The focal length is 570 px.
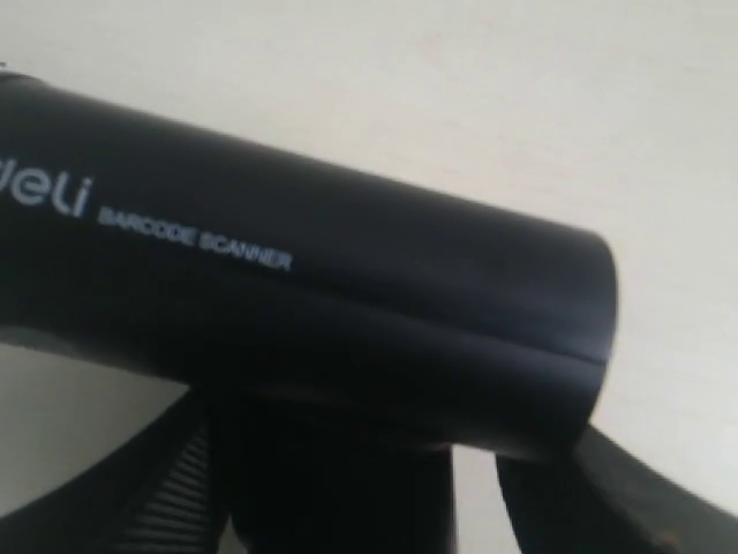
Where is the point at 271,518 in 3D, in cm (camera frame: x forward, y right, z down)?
(9.7, -1.6, 4.5)

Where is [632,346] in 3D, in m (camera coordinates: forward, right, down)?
(0.160, 0.074, 0.026)

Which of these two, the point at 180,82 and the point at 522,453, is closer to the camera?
the point at 522,453

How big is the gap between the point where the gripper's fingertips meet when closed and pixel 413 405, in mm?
46

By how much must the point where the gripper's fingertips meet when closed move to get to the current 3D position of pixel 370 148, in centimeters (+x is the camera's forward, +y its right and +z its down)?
(4.5, -0.1, -6.4)

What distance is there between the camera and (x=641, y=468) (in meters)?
0.08

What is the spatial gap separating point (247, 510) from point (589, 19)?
0.528 feet

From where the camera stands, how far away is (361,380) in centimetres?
7.5

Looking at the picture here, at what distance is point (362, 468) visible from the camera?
9.3 cm

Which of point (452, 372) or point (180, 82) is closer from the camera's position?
point (452, 372)

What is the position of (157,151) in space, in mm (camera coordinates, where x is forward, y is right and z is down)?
(75, -27, -13)

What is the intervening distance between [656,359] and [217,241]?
137 millimetres

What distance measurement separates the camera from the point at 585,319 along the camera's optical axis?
0.248 ft

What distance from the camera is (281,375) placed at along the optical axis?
0.07 metres

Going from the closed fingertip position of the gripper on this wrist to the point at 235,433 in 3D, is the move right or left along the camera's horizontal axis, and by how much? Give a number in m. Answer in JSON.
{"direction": "left", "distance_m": 0.025}

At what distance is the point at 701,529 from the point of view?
6.6 cm

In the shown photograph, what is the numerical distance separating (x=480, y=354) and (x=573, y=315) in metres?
0.01

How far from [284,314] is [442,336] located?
2.0cm

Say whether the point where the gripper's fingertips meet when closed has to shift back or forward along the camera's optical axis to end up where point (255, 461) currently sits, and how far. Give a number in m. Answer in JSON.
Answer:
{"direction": "back", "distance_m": 0.023}

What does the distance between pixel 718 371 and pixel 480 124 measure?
9.6cm

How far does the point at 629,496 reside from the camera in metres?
0.07

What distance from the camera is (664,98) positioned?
169mm

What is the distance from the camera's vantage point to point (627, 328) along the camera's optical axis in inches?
6.33
